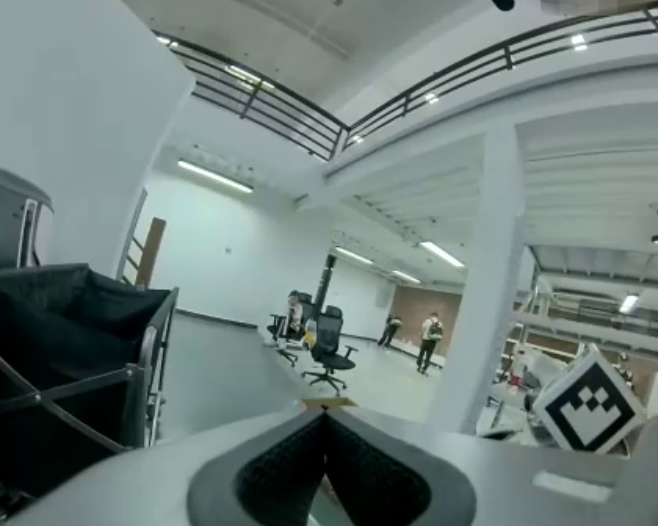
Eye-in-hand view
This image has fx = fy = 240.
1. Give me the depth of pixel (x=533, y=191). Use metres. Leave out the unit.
2.00
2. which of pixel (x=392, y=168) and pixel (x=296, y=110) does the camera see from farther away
pixel (x=296, y=110)
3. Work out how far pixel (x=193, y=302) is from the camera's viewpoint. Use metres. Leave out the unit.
3.53
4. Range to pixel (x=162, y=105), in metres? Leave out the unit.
1.07
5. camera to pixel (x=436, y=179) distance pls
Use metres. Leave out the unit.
2.63
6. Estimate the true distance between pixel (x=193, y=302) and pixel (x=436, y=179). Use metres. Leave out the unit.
3.95
